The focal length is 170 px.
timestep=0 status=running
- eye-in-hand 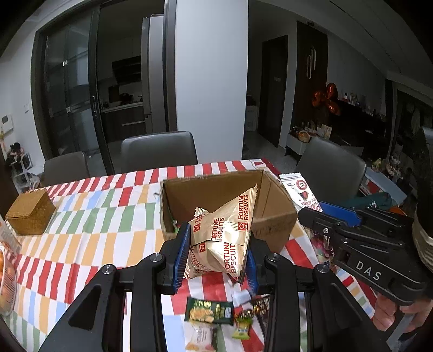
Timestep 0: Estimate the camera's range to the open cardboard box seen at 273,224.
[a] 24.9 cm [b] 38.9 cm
[a] 24.9 cm
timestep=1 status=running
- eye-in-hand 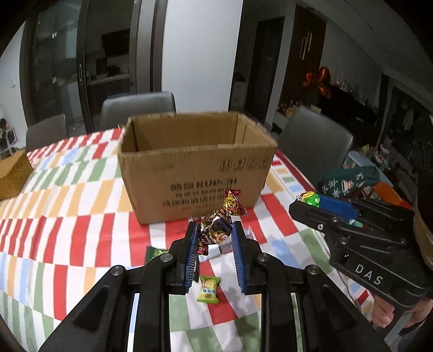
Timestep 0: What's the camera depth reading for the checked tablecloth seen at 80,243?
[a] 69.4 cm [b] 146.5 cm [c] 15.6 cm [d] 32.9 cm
[d] 32.9 cm
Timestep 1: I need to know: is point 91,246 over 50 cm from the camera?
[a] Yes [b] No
[b] No
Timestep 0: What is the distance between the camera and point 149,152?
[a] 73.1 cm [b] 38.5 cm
[a] 73.1 cm
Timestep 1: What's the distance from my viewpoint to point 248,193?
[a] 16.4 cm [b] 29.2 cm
[b] 29.2 cm
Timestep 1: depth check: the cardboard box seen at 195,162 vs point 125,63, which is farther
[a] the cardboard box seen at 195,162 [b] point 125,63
[b] point 125,63
